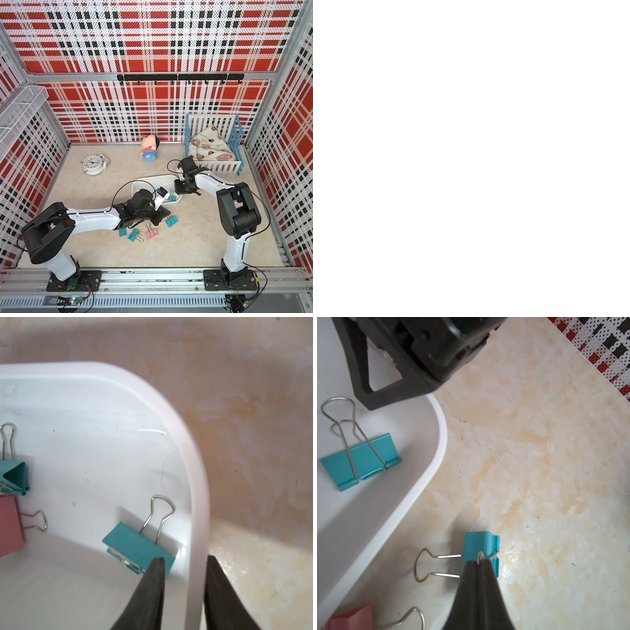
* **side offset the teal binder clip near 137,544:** left 1.3in
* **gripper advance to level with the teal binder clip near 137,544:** 1.5in
